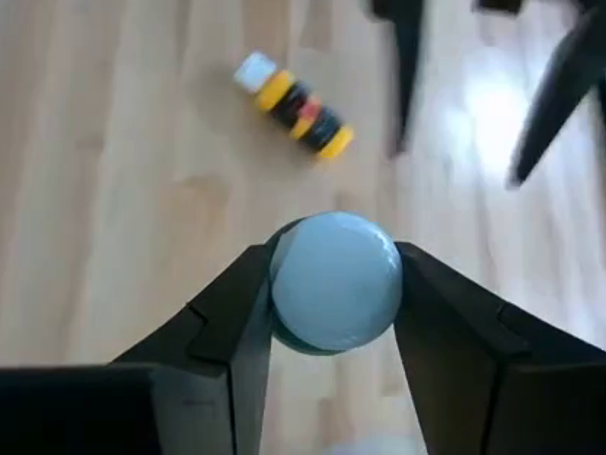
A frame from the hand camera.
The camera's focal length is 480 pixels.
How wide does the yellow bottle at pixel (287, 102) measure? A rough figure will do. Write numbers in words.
three centimetres
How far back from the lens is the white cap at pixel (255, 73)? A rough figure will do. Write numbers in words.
thirty-six centimetres
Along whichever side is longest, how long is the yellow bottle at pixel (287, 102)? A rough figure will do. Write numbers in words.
ten centimetres
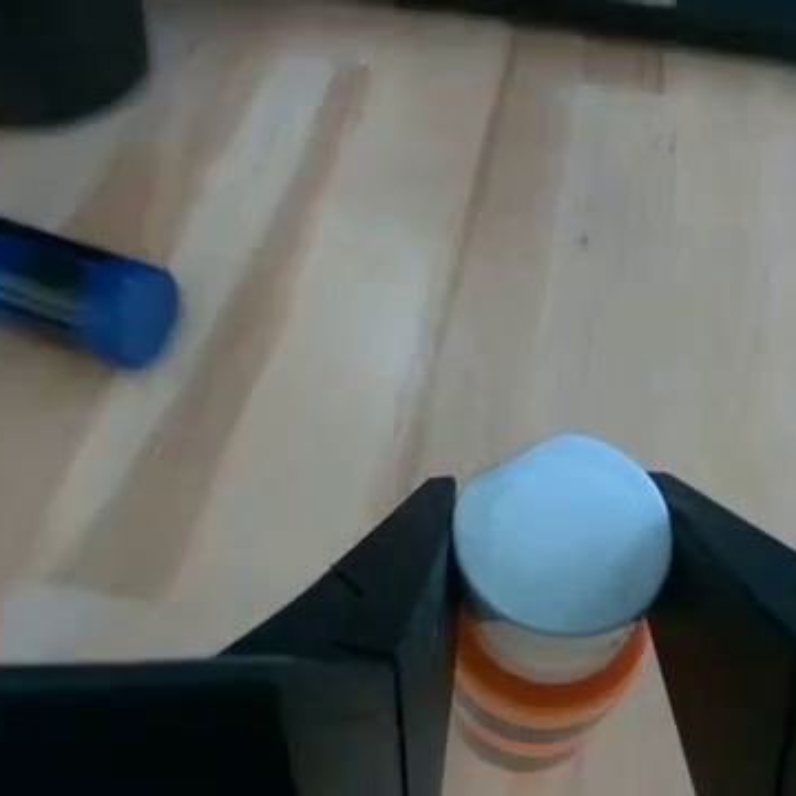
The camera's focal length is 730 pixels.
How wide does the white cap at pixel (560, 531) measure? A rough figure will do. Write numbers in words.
three centimetres
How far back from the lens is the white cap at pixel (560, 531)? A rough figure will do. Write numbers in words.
nine centimetres
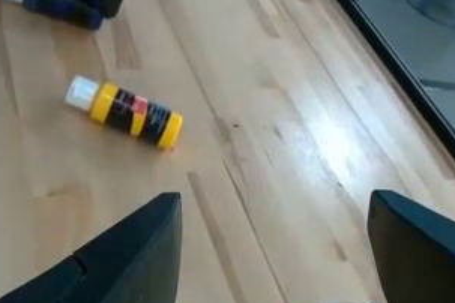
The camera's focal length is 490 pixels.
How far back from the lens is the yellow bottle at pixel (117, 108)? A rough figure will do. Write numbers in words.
forty-two centimetres
